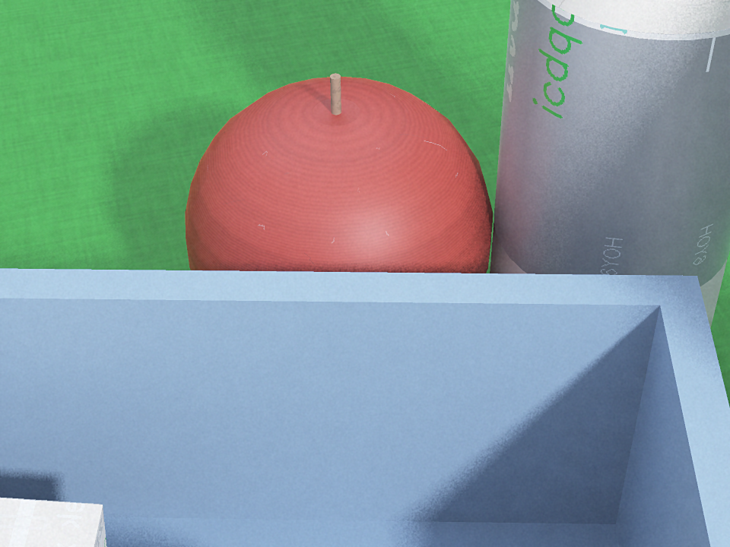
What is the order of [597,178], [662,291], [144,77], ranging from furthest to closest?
1. [144,77]
2. [597,178]
3. [662,291]

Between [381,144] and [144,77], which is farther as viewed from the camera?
[144,77]

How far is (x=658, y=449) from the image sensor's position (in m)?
0.260

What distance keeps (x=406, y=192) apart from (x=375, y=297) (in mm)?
48

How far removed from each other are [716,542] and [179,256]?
0.209 metres

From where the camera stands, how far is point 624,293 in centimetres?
26.3

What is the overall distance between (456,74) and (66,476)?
21.8cm

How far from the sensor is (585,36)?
10.54 inches

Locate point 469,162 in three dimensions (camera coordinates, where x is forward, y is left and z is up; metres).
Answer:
(0.322, -0.026, 0.028)

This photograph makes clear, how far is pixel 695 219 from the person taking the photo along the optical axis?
0.297 m

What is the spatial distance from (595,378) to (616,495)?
0.041 meters

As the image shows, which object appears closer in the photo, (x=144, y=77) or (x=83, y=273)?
(x=83, y=273)

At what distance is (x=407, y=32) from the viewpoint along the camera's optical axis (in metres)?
0.476

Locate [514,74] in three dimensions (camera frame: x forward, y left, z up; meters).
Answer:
(0.294, -0.034, 0.045)

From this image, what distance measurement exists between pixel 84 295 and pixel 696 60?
0.437 ft

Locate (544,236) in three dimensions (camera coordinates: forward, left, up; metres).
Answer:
(0.308, -0.042, 0.009)

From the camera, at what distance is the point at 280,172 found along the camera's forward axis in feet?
1.000

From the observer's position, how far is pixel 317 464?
0.973 feet

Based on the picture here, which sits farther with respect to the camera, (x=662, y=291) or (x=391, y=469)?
(x=391, y=469)

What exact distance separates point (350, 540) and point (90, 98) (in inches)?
8.16

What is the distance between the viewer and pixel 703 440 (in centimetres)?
23.5

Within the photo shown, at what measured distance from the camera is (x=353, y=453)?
0.963ft

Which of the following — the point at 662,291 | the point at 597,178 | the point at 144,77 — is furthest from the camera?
the point at 144,77
